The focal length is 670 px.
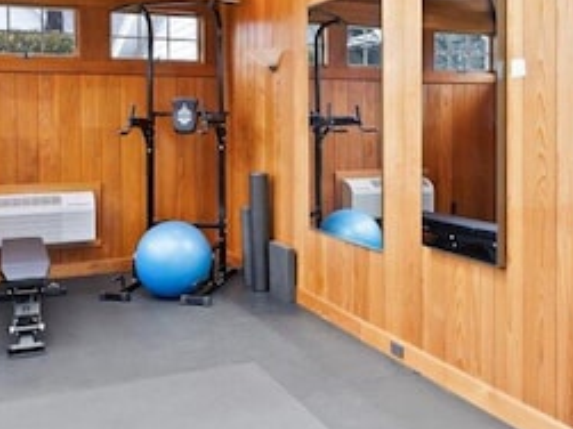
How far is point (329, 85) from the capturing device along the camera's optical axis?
4203mm

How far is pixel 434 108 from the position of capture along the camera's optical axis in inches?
130

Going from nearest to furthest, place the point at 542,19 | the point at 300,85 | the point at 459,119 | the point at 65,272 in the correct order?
1. the point at 542,19
2. the point at 459,119
3. the point at 300,85
4. the point at 65,272

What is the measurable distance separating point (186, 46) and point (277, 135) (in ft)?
5.17

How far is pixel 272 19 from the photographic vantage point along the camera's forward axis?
4.90 metres

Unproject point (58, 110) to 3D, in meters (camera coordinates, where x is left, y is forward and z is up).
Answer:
(1.90, 5.42, 0.88)

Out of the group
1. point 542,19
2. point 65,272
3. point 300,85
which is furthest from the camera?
point 65,272

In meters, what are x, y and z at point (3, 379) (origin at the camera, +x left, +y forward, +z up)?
(1.42, 3.44, -0.81)

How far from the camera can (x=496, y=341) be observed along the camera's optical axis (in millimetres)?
3044

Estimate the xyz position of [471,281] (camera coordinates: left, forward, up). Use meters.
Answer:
(-0.85, 3.19, -0.29)

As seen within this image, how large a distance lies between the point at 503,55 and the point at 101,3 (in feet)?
12.5

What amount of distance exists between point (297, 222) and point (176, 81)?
1.93 metres

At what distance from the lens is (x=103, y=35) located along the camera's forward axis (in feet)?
18.1

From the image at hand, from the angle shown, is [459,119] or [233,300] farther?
[233,300]

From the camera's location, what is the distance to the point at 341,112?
4134 mm

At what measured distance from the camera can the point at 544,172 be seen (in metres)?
2.71

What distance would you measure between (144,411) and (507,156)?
1937 millimetres

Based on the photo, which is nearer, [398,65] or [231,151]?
[398,65]

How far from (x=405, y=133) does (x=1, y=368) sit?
8.08 feet

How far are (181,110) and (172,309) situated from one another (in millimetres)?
1513

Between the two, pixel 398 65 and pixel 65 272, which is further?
pixel 65 272

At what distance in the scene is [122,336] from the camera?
4.13m

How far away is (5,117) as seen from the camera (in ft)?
17.2
